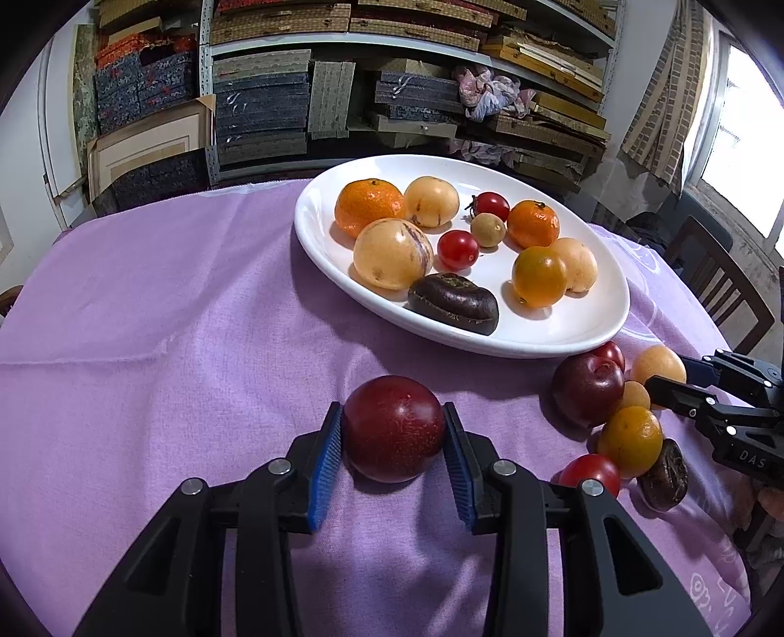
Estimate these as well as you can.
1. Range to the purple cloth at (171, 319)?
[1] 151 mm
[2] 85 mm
1
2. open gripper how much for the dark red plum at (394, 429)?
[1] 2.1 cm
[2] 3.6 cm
2
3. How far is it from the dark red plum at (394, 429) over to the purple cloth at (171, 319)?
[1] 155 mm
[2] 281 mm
1
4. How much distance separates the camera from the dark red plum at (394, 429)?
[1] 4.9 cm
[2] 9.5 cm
2
